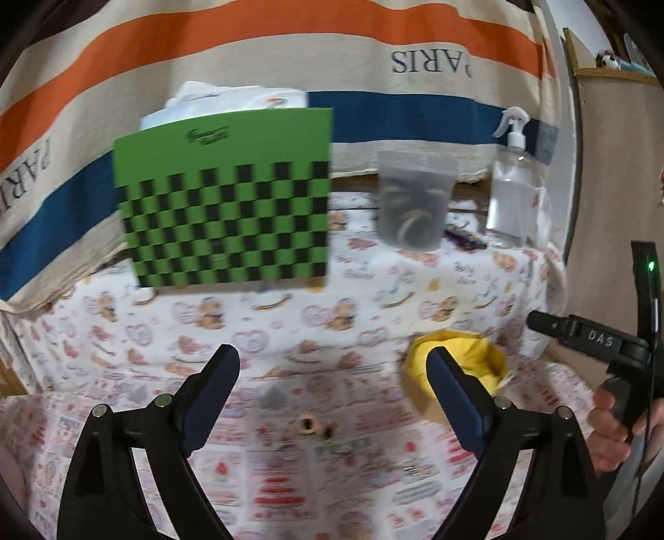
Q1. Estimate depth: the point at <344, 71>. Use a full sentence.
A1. Seen from the camera, the point at <344, 71> lies at a depth of 22.2 cm.

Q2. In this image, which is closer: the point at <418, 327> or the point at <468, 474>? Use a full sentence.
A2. In the depth comparison of the point at <418, 327> and the point at <468, 474>, the closer one is the point at <468, 474>.

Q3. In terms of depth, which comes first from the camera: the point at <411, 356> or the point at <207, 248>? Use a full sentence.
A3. Between the point at <411, 356> and the point at <207, 248>, the one closer to the camera is the point at <207, 248>.

